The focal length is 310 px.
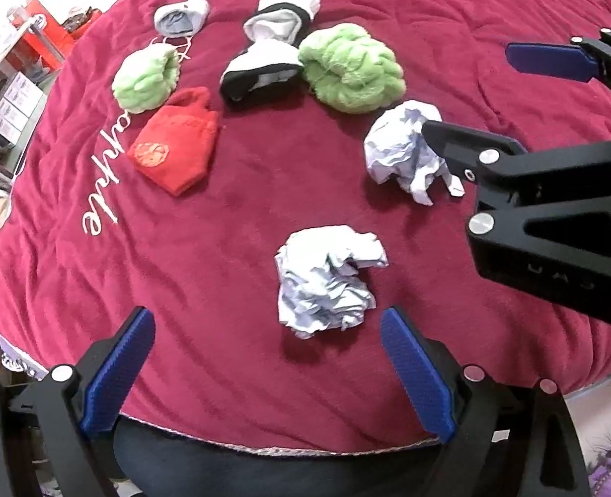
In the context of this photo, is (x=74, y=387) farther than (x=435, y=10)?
No

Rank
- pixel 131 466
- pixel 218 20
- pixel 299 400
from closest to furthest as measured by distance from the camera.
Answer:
pixel 299 400 → pixel 131 466 → pixel 218 20

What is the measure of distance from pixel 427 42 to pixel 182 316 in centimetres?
34.9

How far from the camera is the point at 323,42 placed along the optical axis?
0.666 ft

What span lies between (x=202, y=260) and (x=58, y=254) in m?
0.171

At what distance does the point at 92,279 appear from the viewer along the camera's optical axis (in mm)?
216

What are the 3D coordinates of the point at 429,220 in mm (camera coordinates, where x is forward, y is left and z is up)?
(198, -86, 18)

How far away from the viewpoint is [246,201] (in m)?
0.217

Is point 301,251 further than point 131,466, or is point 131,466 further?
point 131,466

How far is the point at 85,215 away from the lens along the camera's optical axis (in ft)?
0.778

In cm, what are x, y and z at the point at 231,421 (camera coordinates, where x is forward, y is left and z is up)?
(18.2, 4.6, -12.0)

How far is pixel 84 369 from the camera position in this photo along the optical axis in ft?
0.215

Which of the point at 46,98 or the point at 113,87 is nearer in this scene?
the point at 113,87

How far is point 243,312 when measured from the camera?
0.194 m

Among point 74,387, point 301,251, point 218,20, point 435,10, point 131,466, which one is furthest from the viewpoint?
point 218,20

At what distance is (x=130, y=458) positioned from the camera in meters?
0.209

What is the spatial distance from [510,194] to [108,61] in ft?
1.644

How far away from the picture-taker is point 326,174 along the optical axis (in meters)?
0.216

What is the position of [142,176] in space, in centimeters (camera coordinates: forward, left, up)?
(23.9, 14.4, 6.3)

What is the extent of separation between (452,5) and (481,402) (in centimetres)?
43.5

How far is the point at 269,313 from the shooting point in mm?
192

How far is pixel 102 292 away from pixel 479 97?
14.77 inches

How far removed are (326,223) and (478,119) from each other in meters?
0.166
